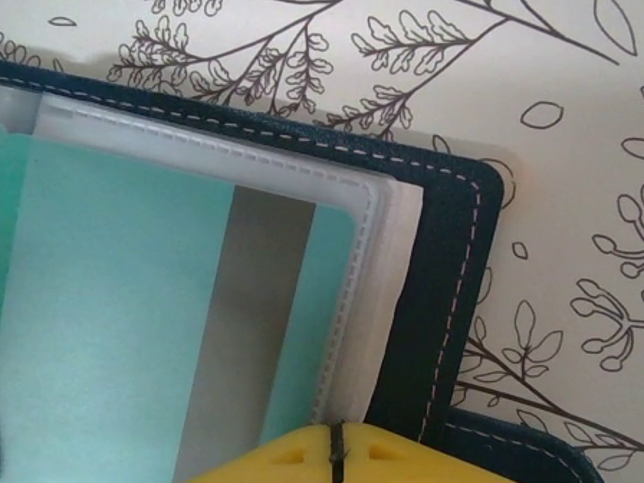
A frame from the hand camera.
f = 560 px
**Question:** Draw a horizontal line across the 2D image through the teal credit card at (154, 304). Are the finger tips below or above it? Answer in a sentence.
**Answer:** The finger tips appear below the teal credit card at (154, 304) in the 2D image.

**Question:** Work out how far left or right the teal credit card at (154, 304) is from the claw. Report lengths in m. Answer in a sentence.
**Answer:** Measured sideways from the fingers, the position of the teal credit card at (154, 304) is 0.029 m left.

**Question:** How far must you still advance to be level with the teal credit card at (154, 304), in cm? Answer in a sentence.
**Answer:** For the fingertips to be even with the teal credit card at (154, 304), the arm must advance 0.7 cm.

